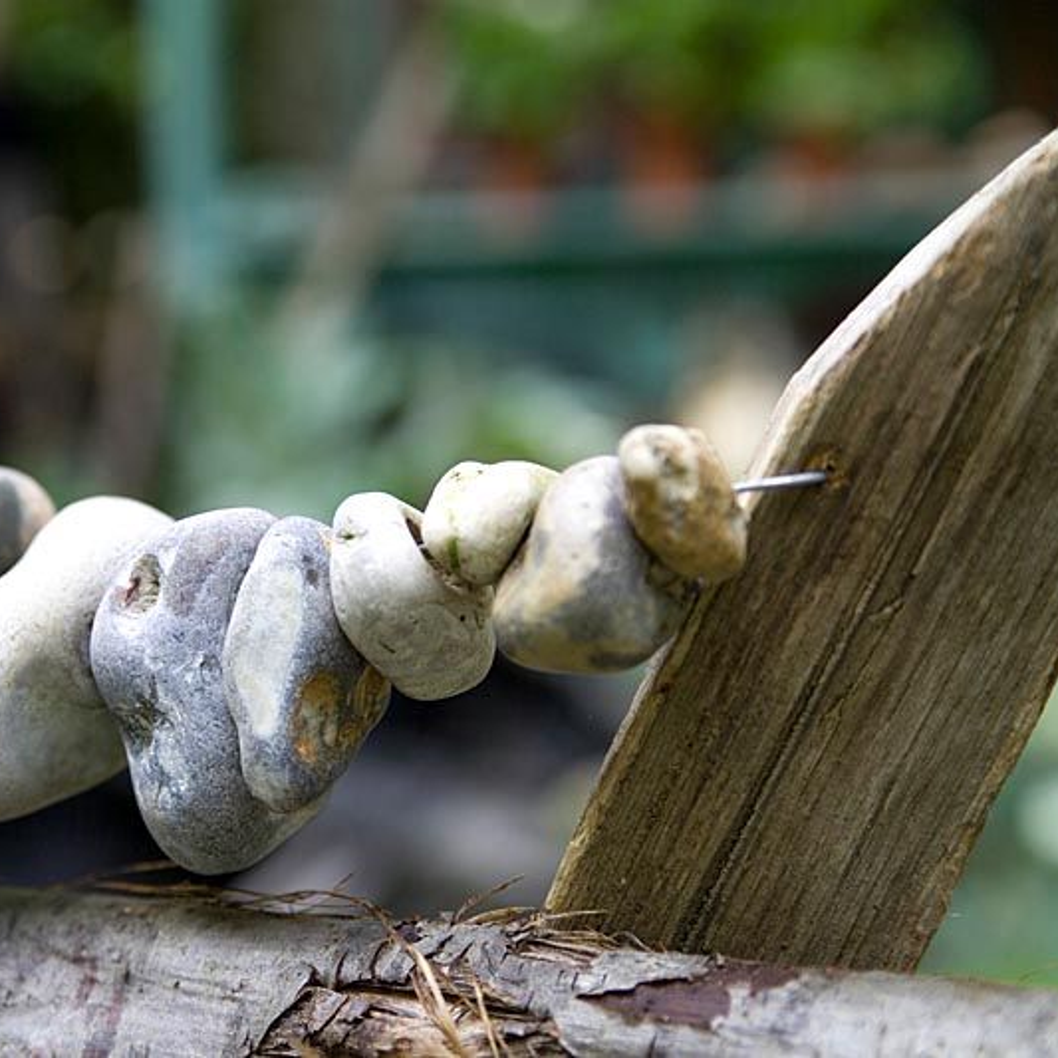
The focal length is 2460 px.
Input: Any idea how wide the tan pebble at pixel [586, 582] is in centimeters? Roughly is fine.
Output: 3 cm
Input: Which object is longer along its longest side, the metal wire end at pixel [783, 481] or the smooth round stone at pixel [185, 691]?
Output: the smooth round stone
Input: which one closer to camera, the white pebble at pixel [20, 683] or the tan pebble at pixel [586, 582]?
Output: the tan pebble
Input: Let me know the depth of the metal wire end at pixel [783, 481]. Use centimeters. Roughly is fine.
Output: 41 cm
